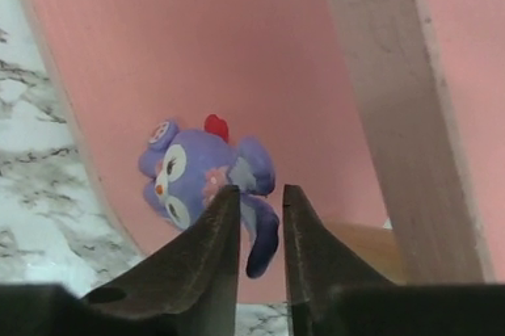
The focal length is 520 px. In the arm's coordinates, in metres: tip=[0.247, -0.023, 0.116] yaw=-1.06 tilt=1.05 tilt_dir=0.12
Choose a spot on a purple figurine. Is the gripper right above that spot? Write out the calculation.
Purple figurine: at (202, 169)
Where the gripper would land: (261, 195)
Error right in the image: about -0.009 m
Error up in the image: about 0.008 m
Image right, in the arm's axes = (cos(yaw), sin(yaw)) = (cos(-1.06), sin(-1.06)) = (0.489, -0.872)
Image up, in the arm's axes = (-sin(yaw), cos(yaw)) = (0.872, 0.489)
Move = error right * image right + error up * image up = -0.009 * (0.489, -0.872) + 0.008 * (0.872, 0.489) = (0.003, 0.012) m
New position = tip + move = (0.247, -0.023) + (0.003, 0.012) = (0.250, -0.011) m
Length of the move = sqrt(0.003^2 + 0.012^2) = 0.012 m
Lined up (within 0.02 m)? 0.012 < 0.02, so yes
